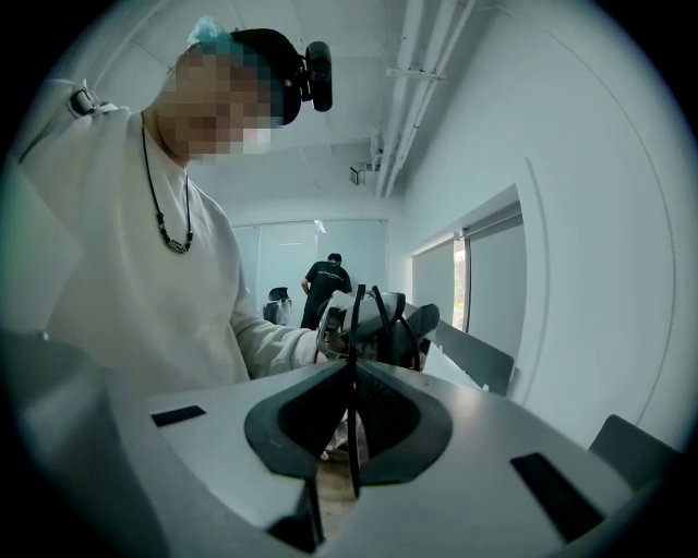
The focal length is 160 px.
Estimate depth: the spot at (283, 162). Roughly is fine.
I'd say 2.7 m.

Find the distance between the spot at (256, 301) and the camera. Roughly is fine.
Roughly 2.8 m from the viewpoint.

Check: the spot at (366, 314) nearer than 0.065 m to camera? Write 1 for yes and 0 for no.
0

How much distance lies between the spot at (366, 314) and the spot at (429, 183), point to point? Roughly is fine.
2.0 m or so.

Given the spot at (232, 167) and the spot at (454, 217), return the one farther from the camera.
The spot at (232, 167) is further away.

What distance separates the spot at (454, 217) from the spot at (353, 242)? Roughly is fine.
Approximately 1.8 m.

